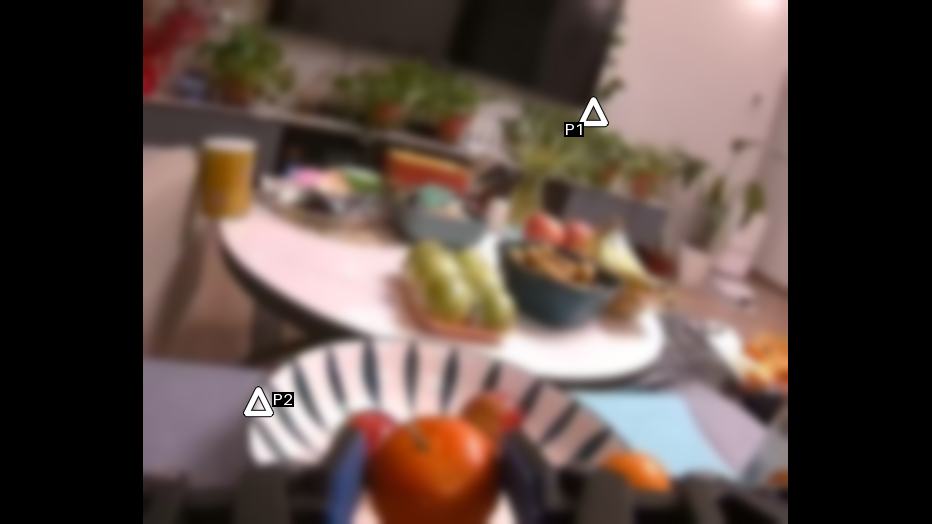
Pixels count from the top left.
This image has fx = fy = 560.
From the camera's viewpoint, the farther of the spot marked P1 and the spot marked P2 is the spot marked P1.
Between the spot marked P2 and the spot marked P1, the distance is 114 in.
